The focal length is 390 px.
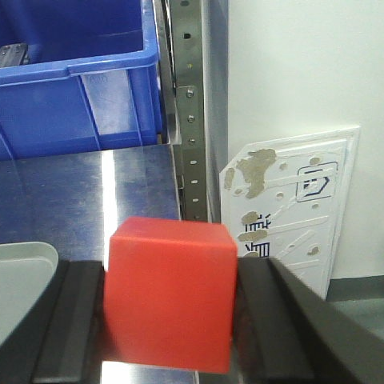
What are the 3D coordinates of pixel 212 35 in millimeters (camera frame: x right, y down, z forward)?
(42, -320, 799)

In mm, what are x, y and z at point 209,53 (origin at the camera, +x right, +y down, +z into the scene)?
(39, -299, 846)

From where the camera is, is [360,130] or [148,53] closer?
[148,53]

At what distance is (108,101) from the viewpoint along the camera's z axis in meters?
0.537

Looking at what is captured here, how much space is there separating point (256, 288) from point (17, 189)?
46.5 cm

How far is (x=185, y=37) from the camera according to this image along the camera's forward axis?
637mm

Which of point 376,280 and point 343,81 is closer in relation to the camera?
point 343,81

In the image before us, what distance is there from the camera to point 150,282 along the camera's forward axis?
3.85 inches

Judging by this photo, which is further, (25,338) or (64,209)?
(64,209)

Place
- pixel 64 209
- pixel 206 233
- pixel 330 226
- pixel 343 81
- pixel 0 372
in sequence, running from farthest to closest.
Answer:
pixel 330 226, pixel 343 81, pixel 64 209, pixel 206 233, pixel 0 372

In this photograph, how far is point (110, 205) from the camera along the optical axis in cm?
47.8

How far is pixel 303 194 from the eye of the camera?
982 mm

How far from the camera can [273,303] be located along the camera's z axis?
9.5 cm

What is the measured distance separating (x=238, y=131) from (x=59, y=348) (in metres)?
0.804

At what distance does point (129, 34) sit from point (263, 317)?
93.7cm

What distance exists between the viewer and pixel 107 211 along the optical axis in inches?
18.53

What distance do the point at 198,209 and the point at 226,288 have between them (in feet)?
2.548

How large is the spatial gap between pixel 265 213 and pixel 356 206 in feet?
0.844

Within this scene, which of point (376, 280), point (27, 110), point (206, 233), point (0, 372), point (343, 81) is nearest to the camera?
point (0, 372)

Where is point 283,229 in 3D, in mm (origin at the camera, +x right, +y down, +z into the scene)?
(235, 96, 1036)

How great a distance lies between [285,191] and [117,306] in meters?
0.900

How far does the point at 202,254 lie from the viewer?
97 mm

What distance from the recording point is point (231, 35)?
0.730 m
